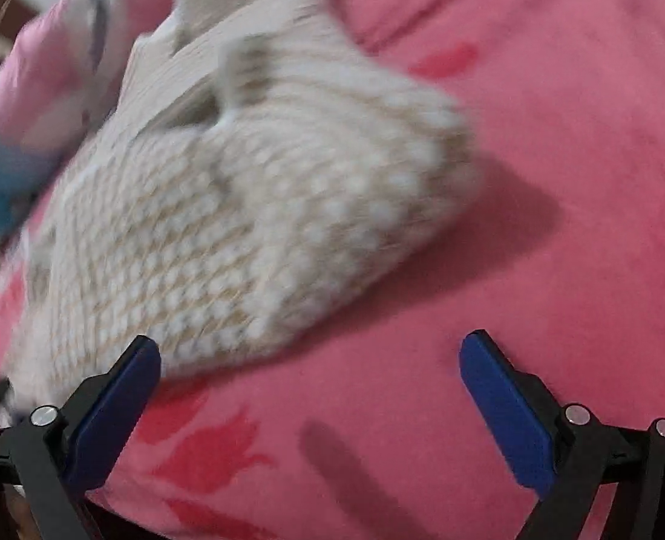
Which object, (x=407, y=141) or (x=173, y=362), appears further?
(x=173, y=362)

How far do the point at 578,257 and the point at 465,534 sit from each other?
99 millimetres

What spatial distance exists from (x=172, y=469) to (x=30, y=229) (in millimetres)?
800

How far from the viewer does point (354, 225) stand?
12.5 centimetres

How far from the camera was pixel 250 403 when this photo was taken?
0.153m

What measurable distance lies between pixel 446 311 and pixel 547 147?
0.080 metres

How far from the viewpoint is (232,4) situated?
33.1 centimetres

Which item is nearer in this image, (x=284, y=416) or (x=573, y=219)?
(x=573, y=219)

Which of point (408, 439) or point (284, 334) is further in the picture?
point (284, 334)

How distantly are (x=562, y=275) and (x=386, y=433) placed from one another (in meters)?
0.081

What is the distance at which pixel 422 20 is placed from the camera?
20.8cm

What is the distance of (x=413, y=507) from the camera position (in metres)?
0.105

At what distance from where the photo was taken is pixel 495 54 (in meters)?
0.163

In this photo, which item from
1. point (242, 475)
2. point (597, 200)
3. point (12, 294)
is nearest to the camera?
point (597, 200)

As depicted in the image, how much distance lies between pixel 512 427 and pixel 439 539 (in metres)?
0.059

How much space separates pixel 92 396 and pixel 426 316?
0.109 m

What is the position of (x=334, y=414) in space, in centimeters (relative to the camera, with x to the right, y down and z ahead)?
(0.1, 5.4, 13.3)

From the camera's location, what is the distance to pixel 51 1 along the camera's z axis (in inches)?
55.77

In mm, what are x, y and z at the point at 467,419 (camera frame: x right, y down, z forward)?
(45, 50, 111)

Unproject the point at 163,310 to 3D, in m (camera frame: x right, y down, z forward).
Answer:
(-0.082, 0.021, 0.169)

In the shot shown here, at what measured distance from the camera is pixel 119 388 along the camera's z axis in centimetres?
7.5

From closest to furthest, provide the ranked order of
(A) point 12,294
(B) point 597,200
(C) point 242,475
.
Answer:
(B) point 597,200
(C) point 242,475
(A) point 12,294

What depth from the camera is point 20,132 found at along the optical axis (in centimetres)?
55.7
